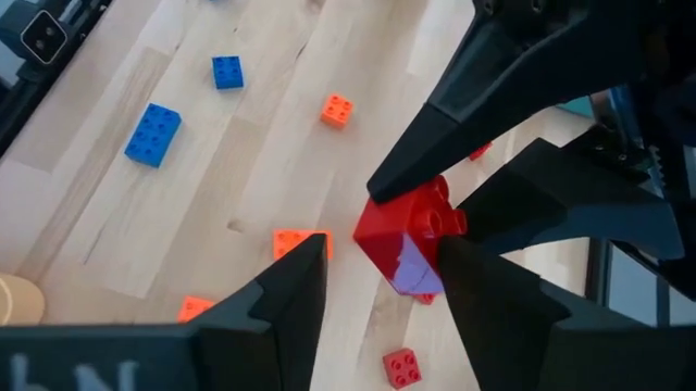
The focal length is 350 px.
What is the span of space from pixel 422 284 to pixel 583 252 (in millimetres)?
500

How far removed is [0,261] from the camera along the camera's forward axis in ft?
1.118

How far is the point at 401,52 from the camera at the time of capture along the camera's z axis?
515 millimetres

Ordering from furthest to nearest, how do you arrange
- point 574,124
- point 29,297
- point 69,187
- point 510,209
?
point 574,124, point 69,187, point 29,297, point 510,209

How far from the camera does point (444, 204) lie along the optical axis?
11.5 centimetres

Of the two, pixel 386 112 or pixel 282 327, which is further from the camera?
pixel 386 112

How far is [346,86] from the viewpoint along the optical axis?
0.480 m

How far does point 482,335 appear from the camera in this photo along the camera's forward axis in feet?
0.259

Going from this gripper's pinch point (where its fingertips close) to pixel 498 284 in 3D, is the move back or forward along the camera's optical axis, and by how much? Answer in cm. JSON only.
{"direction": "back", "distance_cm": 3.6}

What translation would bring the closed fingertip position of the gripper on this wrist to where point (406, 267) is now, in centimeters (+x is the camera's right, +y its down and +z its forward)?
(0.9, 0.6, 0.7)

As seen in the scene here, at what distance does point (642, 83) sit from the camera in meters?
0.108

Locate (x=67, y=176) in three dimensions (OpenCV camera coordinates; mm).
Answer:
(-299, -19, 373)

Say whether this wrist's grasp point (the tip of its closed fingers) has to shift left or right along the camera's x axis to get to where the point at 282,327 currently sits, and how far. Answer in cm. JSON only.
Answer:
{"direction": "left", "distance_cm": 2.2}

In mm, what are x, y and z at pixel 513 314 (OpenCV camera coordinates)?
(32, 23, 66)

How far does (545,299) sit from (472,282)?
1.8 cm

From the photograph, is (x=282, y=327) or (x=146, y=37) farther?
(x=146, y=37)

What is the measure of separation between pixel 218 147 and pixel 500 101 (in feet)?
1.233

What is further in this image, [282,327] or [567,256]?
[567,256]

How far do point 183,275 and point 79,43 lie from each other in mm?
301

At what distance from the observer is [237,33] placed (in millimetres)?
461

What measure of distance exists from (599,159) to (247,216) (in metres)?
0.350

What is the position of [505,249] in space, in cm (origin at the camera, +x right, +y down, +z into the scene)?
(5.6, 1.9, 12.4)

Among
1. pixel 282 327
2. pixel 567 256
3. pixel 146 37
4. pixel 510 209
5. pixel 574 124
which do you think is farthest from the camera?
pixel 574 124

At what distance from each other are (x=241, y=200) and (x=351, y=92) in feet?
0.678

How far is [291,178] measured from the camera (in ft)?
1.409

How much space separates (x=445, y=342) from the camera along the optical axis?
425 millimetres

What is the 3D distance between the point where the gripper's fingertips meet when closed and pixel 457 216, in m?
0.030
